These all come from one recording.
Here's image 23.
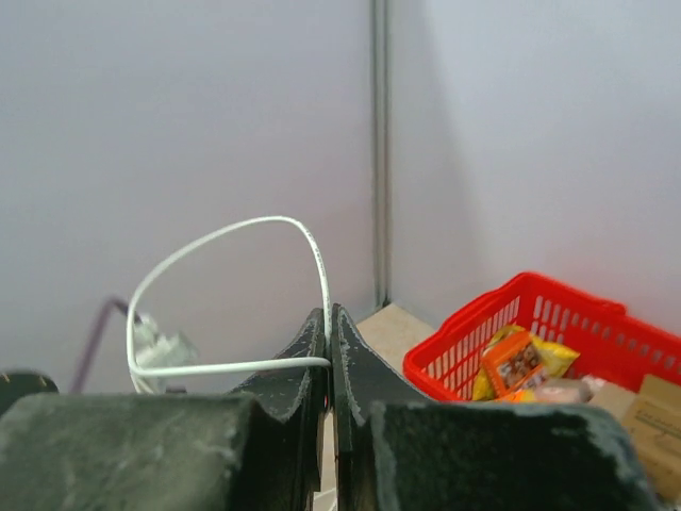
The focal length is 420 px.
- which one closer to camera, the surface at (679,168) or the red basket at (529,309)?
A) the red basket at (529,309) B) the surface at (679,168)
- B
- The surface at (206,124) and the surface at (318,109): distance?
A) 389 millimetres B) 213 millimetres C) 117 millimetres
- B
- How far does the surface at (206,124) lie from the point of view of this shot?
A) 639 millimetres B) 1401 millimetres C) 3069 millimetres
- A
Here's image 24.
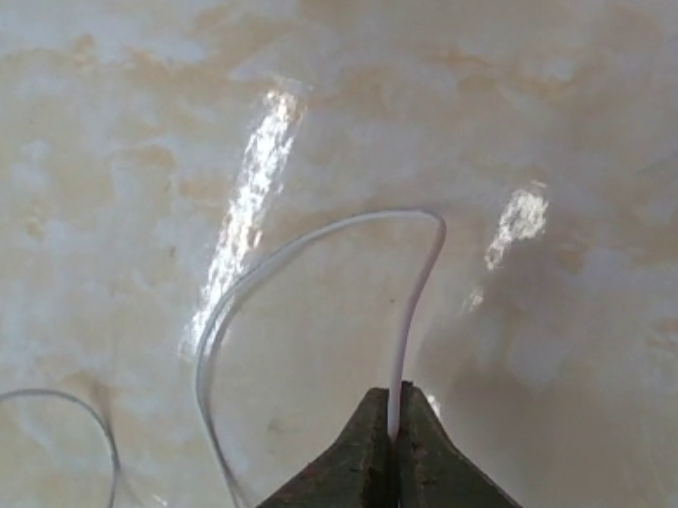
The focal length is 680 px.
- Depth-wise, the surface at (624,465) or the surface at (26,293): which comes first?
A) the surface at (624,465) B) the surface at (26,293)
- A
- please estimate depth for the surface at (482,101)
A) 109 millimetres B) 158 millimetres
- B
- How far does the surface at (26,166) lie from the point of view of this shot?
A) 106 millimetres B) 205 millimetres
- B
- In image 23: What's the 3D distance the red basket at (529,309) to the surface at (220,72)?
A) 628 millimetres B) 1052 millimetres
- A
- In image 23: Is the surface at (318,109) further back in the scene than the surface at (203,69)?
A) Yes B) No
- A
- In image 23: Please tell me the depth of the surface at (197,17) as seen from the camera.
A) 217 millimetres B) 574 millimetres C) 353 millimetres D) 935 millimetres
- B
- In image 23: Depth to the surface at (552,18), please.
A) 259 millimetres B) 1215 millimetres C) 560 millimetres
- C
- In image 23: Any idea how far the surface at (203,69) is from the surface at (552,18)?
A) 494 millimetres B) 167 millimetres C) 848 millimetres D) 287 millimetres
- A
